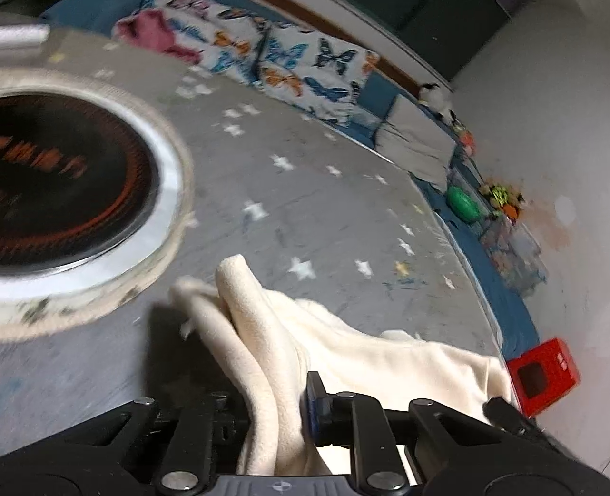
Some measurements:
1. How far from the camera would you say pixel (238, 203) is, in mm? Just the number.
312
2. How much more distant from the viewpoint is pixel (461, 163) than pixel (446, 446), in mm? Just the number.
2330
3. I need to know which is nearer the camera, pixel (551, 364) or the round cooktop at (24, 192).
round cooktop at (24, 192)
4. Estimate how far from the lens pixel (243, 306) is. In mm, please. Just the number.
140
